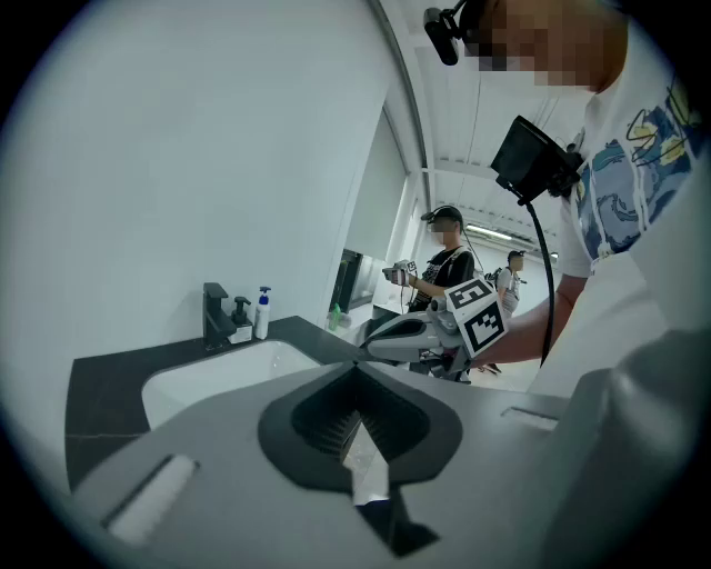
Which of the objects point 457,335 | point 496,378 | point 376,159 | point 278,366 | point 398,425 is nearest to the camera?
point 398,425

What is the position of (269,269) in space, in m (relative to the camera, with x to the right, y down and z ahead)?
(-0.317, -0.048, 0.568)

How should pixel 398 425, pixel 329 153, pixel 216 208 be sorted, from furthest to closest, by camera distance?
pixel 329 153
pixel 216 208
pixel 398 425

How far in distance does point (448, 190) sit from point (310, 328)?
3.59 m

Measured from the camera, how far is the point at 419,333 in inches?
8.50

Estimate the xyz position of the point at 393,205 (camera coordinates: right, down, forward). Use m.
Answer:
(0.487, -1.026, 2.073)

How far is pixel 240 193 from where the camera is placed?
0.39 m

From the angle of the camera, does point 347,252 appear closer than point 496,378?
Yes

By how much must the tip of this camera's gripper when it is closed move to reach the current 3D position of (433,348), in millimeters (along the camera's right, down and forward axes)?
(92, 32, 90)

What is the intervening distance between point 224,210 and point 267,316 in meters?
0.34

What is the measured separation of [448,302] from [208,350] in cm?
56.6

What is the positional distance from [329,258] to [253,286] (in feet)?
1.43

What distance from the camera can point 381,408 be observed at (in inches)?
2.95

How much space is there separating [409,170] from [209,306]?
2751 mm

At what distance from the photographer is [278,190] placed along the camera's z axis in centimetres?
49.7

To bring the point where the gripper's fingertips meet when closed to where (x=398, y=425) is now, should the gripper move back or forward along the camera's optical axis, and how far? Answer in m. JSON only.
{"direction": "back", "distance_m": 0.046}

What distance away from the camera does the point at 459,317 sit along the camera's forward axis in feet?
0.57

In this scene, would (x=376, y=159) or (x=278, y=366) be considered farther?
(x=376, y=159)

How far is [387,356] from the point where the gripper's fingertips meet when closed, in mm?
124

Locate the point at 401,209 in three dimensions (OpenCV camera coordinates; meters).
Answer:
(0.670, -1.098, 2.354)

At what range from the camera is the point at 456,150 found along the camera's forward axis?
5.727ft

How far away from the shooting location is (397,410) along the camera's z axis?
6.5cm

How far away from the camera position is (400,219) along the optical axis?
7.838ft

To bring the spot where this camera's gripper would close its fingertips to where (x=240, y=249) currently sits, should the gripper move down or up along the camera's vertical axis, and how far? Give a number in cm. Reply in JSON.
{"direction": "up", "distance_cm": 15.5}

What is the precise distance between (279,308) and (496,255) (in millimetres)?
4622

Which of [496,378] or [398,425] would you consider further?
[496,378]

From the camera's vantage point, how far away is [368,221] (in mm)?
1587
